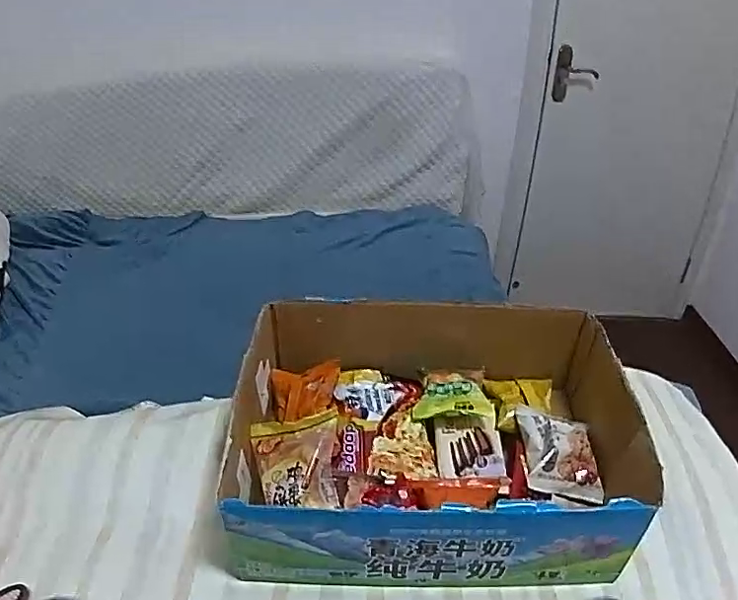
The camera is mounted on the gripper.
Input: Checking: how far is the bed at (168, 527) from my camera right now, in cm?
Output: Roughly 48.2 cm from the viewpoint.
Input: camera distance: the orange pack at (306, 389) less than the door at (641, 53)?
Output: yes
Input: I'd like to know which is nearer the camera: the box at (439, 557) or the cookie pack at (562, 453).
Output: The box, it seems.
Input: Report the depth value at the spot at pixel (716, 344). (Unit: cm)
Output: I'd estimate 214.0 cm.
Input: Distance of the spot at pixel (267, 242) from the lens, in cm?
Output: Depth: 162.9 cm.
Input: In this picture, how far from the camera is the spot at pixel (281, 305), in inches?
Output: The depth is 23.5 in.
